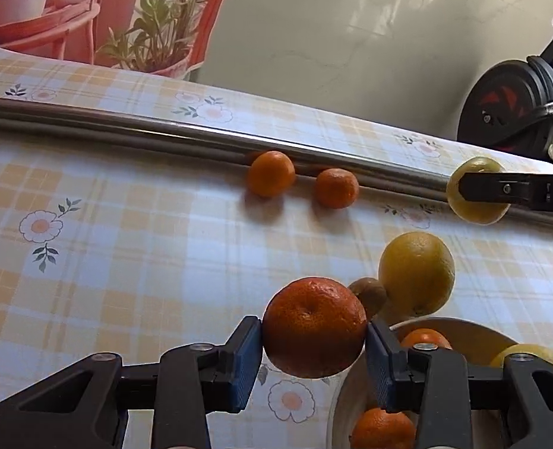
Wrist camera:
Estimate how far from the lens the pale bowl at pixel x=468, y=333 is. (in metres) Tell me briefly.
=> That's 0.274 m.
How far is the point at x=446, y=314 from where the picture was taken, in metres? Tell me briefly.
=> Approximately 0.317 m.
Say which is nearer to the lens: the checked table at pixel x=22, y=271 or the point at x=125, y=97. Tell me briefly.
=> The checked table at pixel x=22, y=271, I think.
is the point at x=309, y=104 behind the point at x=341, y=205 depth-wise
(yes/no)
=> Yes.
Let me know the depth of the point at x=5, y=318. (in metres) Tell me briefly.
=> 0.215 m.
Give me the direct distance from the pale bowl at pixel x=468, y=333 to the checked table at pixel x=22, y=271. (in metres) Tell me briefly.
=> About 0.291 m, straight-line.
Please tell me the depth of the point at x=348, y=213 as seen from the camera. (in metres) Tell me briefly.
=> It's about 0.378 m away.
